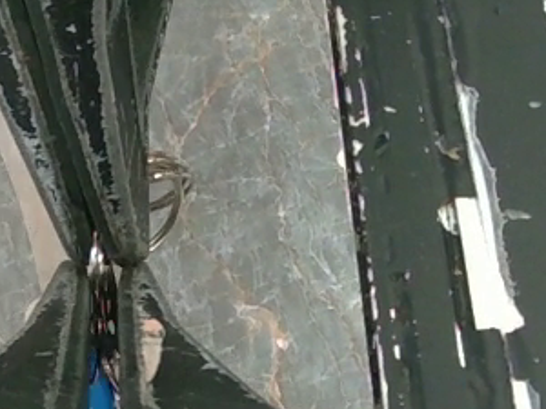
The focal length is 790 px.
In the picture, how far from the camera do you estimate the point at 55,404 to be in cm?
8.1

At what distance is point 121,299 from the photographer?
12.0 cm

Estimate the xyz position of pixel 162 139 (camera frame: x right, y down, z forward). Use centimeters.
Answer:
(-6.9, -4.1, 48.3)

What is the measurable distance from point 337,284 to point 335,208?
4.3 cm

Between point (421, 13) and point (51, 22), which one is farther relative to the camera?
point (421, 13)

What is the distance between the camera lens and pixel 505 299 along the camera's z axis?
16.47 inches

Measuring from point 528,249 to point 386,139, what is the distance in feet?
0.305

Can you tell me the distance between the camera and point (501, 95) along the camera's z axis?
0.456 m

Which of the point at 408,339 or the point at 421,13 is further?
the point at 421,13

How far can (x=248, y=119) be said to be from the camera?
1.566 feet

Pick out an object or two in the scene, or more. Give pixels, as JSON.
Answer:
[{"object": "keyring", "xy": [166, 208]}, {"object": "grey curved band", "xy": [0, 124]}]

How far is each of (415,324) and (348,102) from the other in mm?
133

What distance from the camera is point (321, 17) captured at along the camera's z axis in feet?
1.619

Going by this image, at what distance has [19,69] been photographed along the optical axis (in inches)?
4.33

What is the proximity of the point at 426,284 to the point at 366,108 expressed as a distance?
10.7cm

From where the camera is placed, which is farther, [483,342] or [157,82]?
[157,82]

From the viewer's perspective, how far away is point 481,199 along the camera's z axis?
1.433 ft

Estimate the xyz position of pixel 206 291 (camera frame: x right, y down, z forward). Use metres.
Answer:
(-0.039, 0.049, 0.444)
